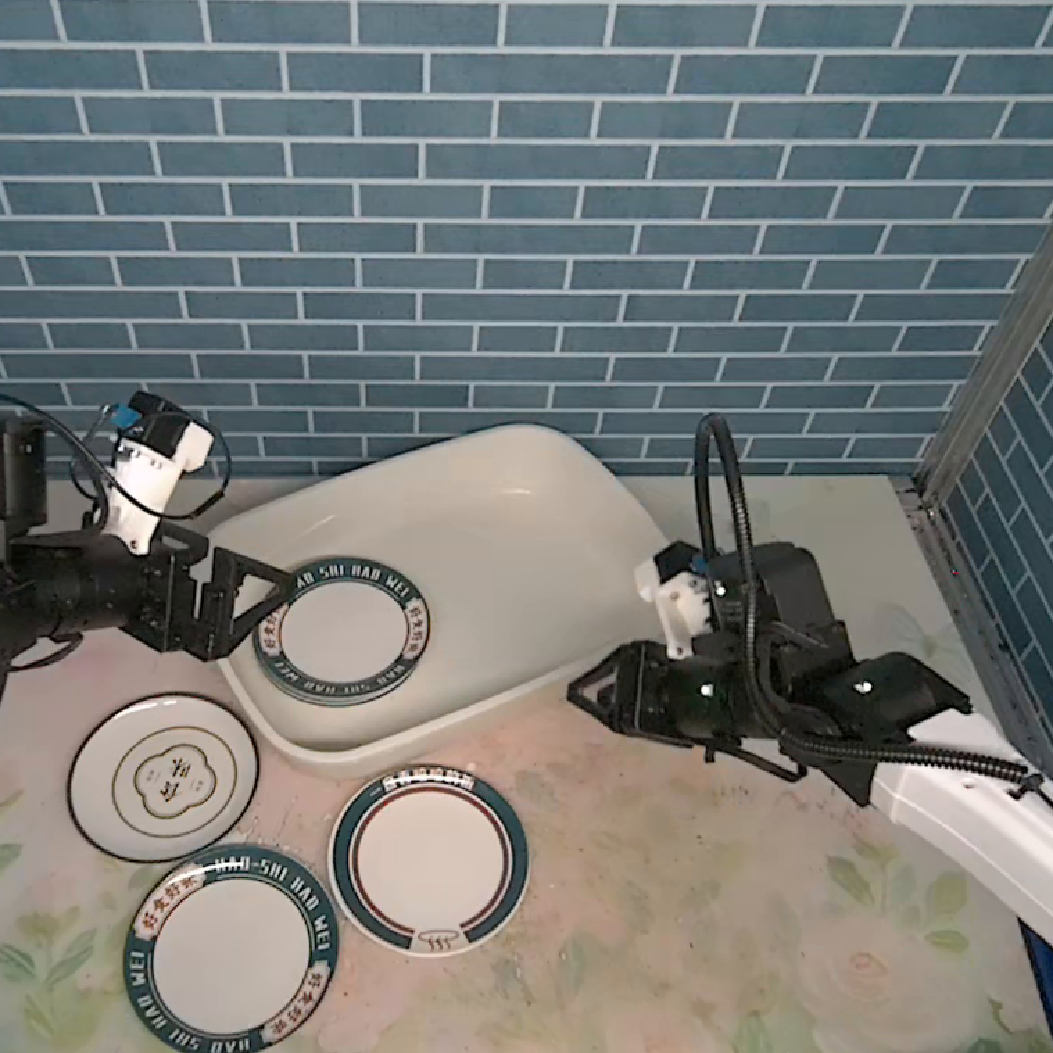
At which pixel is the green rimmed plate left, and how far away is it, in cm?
(230, 949), 86.7 cm
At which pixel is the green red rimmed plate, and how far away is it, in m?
(426, 859), 0.926 m
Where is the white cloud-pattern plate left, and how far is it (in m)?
(156, 778), 0.975 m
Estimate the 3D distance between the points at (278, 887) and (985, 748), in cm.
59.0
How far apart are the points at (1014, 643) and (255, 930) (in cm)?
87.2
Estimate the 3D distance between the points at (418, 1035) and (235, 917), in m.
0.188
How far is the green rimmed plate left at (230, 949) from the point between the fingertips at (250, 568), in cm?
36.4
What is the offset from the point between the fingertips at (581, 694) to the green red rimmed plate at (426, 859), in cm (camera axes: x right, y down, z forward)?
-12.2, 16.3, 11.3
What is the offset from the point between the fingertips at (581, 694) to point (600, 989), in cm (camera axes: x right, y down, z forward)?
2.4, 25.6, 5.1
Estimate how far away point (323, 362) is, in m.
1.141
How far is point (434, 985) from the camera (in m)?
0.862
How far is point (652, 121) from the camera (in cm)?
92.8
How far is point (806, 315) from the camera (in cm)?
109.4
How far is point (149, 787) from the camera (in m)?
0.974
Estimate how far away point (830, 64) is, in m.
0.891
